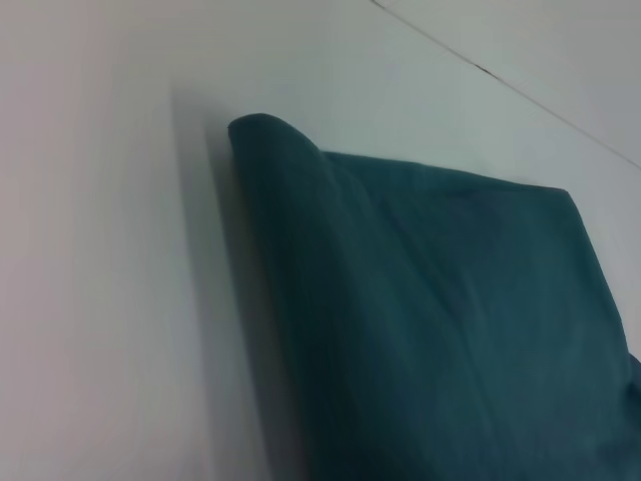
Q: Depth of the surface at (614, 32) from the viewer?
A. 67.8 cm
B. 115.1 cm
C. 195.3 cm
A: A.
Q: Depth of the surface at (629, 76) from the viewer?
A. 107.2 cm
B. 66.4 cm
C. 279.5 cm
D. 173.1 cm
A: B.
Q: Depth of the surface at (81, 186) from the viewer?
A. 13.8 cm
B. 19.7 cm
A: B.
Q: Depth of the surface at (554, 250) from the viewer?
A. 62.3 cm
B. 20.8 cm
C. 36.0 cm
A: C.
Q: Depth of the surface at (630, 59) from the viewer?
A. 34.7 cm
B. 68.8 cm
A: B.
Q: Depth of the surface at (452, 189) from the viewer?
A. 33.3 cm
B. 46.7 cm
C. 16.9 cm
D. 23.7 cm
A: A.
